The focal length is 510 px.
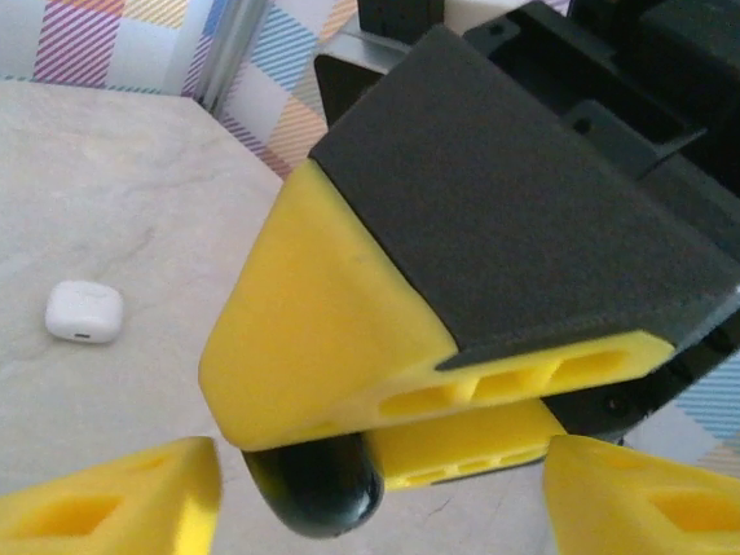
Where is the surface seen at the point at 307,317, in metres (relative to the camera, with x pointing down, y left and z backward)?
(0.005, 0.008, -0.064)

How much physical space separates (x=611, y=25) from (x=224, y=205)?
0.512 metres

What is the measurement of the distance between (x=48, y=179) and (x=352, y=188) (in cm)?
47.0

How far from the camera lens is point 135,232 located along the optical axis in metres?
0.446

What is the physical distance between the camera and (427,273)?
0.057m

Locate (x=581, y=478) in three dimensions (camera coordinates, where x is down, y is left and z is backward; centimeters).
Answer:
(3.2, -3.3, -7.9)

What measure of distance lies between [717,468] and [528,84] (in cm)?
66.2

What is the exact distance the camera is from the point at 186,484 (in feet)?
0.267

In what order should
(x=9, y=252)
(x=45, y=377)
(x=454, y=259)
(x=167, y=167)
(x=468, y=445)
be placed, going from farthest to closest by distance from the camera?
(x=167, y=167)
(x=9, y=252)
(x=45, y=377)
(x=468, y=445)
(x=454, y=259)

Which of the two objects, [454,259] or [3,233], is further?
[3,233]

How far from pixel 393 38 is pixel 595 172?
9.4 cm

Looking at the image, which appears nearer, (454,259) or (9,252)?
(454,259)

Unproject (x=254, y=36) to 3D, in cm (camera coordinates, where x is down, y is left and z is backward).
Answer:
(-35.3, 17.0, -74.0)

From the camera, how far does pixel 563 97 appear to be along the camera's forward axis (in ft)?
0.286

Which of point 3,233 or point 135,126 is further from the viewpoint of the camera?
point 135,126

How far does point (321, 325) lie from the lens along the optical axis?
6.2cm

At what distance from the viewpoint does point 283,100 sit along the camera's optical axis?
74.2 centimetres

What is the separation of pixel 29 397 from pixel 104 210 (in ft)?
0.677

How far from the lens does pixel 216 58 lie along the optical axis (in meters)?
0.744

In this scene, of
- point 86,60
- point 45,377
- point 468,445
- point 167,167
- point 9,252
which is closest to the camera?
point 468,445

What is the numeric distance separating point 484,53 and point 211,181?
537mm

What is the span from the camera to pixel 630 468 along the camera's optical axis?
0.077 m

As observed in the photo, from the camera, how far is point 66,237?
39.8 centimetres
